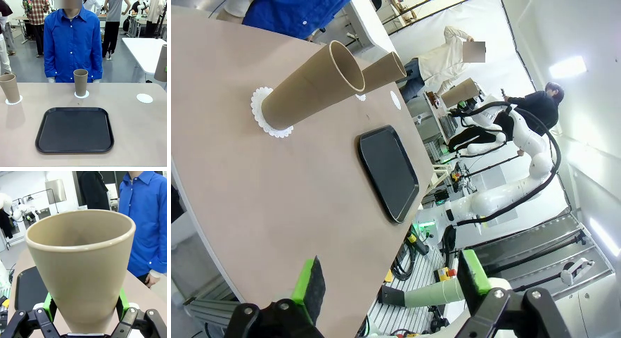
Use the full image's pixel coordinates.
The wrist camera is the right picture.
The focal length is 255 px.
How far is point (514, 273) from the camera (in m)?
3.45
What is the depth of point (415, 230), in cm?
116.8
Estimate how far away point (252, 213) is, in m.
0.30
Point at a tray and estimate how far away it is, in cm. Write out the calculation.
Location: (387, 170)
Edge pixels: (371, 131), (409, 211)
Apparent size = √((409 - 371)² + (211 - 131)²) = 89 px
Physical size ≈ 26.4 cm
Distance = focal length × physical size / apparent size = 255 × 26.4 / 89 = 75.6 cm
